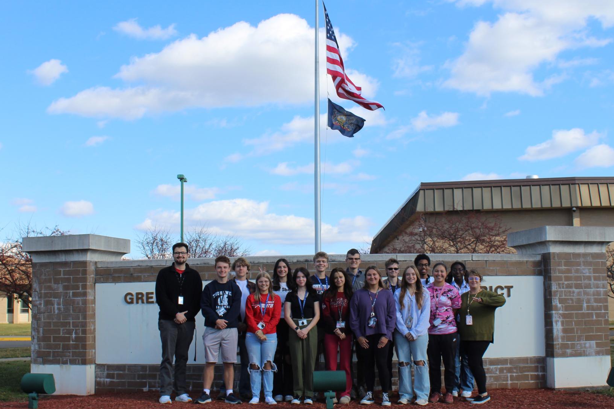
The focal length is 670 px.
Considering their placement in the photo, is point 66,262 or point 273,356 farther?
point 66,262

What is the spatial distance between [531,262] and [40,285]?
24.6ft

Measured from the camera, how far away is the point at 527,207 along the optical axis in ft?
91.4

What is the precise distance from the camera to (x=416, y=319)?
27.1 ft

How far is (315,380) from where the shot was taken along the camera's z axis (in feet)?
24.4

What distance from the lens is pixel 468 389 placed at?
8.89 m

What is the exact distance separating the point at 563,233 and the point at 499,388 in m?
2.48

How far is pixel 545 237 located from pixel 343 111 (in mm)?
5884

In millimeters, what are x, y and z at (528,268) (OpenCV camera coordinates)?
(3346, 967, 10036)

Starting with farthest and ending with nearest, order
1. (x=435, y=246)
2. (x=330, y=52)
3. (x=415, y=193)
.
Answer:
(x=415, y=193) → (x=435, y=246) → (x=330, y=52)

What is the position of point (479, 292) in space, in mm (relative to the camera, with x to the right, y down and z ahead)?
(2210, 1133, 8551)

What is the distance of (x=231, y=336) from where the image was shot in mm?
8655

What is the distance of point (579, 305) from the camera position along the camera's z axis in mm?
9914

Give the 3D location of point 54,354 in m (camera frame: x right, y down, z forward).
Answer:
(-3.81, 2.26, 10.13)

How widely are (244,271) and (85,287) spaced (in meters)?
2.86

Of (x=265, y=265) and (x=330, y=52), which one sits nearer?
(x=265, y=265)

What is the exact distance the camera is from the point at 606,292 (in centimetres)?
987

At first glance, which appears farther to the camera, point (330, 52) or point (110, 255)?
point (330, 52)

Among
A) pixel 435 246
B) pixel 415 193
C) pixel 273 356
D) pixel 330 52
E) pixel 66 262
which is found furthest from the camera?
pixel 415 193

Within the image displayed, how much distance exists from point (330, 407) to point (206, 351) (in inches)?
77.0

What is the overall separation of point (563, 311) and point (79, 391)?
726cm

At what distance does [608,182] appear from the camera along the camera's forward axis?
28.8 metres

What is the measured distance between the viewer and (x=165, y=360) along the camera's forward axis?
882cm
